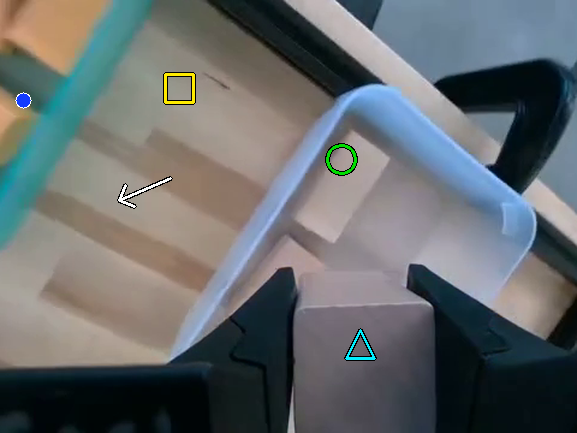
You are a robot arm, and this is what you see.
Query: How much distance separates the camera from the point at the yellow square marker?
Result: Roughly 216 millimeters.
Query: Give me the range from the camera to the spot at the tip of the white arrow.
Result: Looks like 223 millimeters.
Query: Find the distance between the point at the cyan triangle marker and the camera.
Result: Approximately 76 millimeters.
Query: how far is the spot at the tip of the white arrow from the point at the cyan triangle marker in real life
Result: Around 186 millimeters.
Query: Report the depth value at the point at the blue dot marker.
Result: Maybe 204 millimeters.
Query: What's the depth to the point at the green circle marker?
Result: 238 millimeters.
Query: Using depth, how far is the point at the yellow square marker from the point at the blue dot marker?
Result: They're about 76 millimeters apart.
